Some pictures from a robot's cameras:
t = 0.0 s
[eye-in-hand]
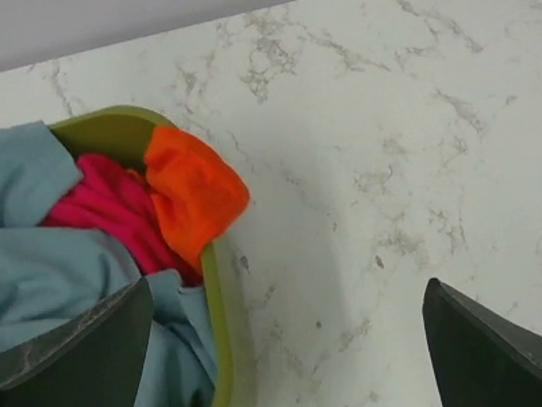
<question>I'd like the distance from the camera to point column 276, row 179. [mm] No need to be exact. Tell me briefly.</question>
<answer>It's roughly 542 mm from the lens.</answer>
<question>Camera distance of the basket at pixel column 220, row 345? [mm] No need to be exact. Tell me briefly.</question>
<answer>314 mm or so.</answer>
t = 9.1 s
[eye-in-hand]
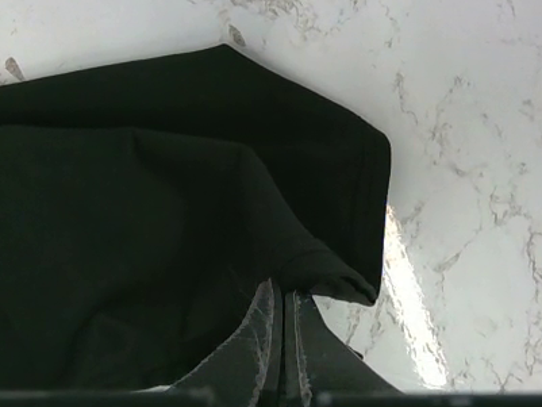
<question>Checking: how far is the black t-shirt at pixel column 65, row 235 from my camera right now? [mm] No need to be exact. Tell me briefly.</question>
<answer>Somewhere near 303 mm.</answer>
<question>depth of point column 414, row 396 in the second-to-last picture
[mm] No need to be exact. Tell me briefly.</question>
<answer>428 mm from the camera.</answer>
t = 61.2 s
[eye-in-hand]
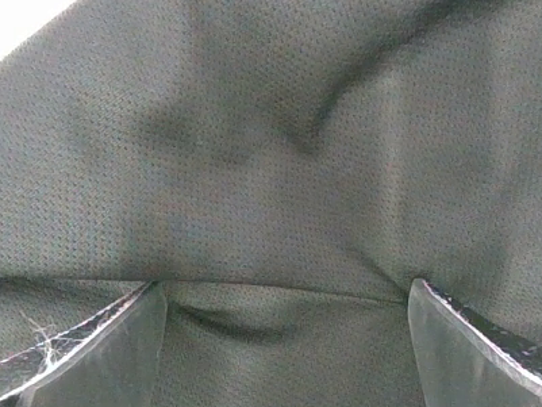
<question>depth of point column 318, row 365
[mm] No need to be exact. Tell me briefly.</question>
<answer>Close to 148 mm.</answer>
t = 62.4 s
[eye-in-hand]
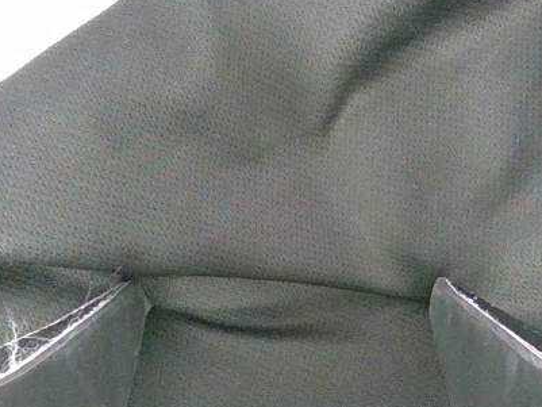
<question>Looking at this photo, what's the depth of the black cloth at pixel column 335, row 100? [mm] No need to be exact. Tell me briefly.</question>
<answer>About 139 mm.</answer>
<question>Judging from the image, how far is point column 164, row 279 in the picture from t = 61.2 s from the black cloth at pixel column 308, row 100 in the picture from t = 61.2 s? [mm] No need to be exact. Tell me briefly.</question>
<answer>The distance is about 58 mm.</answer>
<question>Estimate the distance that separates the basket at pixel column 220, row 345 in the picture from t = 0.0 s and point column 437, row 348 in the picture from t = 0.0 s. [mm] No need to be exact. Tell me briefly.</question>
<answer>I'd say 200 mm.</answer>
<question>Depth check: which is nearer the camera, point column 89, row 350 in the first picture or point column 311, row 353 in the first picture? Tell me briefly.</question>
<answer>That would be point column 89, row 350 in the first picture.</answer>
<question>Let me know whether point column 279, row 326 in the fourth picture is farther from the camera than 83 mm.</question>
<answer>yes</answer>
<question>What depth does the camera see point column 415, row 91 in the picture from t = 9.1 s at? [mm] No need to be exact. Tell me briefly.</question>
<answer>Somewhere near 285 mm.</answer>
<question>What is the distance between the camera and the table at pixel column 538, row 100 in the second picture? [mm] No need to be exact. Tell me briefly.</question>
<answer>I'd estimate 278 mm.</answer>
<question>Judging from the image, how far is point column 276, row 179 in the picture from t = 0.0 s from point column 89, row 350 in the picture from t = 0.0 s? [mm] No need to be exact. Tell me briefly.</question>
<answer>Roughly 441 mm in a straight line.</answer>
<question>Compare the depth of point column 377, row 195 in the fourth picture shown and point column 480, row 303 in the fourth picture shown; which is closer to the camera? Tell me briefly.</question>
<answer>Looks like point column 480, row 303 in the fourth picture shown.</answer>
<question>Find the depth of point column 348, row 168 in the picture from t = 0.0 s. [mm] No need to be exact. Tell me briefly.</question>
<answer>Maybe 531 mm.</answer>
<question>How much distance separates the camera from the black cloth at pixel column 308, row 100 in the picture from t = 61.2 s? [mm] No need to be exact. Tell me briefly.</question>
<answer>Approximately 132 mm.</answer>
